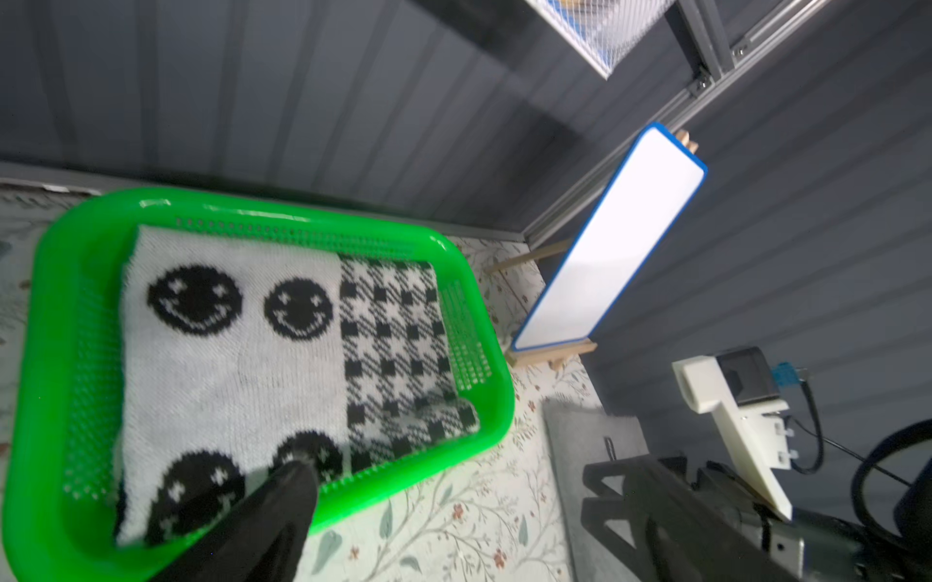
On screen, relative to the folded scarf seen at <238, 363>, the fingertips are lower.
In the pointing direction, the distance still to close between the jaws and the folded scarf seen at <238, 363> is 0.158 m.
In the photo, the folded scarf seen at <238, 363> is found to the left of the gripper.
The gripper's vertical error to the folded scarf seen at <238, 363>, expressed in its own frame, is 0.090 m down.
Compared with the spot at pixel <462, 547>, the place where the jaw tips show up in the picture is higher.
